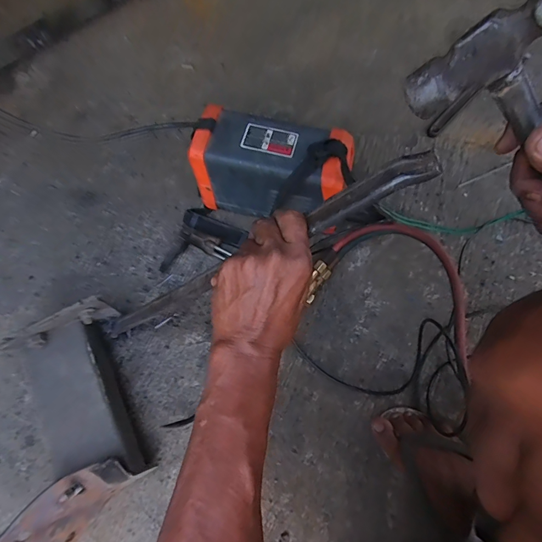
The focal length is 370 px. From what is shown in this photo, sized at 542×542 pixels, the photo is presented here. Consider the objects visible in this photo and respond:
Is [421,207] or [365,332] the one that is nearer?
[365,332]

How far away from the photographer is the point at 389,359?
60.8 centimetres

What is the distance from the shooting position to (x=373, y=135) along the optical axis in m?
0.746

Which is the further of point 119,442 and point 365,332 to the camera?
point 365,332

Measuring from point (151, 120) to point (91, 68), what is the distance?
226 mm

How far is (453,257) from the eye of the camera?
2.172ft

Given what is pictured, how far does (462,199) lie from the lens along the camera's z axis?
70.2 centimetres

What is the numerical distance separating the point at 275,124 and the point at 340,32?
1.395ft

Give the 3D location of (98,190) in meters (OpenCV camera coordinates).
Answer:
(-0.336, -0.157, 0.716)

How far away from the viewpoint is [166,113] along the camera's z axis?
0.772m

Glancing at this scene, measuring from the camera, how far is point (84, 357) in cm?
53.3

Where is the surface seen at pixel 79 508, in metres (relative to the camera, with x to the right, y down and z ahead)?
(-0.266, 0.329, 0.510)

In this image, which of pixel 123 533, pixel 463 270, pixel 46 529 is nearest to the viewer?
pixel 46 529

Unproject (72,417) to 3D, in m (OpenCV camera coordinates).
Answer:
(-0.271, 0.201, 0.502)

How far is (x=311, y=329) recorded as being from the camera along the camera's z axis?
24.44 inches

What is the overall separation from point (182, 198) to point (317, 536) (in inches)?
23.61

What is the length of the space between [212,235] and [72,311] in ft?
0.864

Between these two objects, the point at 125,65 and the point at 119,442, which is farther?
the point at 125,65

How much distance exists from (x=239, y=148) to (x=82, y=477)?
490mm

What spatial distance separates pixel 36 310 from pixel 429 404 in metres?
0.668

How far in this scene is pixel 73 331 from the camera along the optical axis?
1.785 ft

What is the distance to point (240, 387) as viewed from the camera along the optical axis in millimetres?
272

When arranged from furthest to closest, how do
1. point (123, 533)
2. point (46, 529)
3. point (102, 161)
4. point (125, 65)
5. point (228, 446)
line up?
point (125, 65) → point (102, 161) → point (123, 533) → point (46, 529) → point (228, 446)
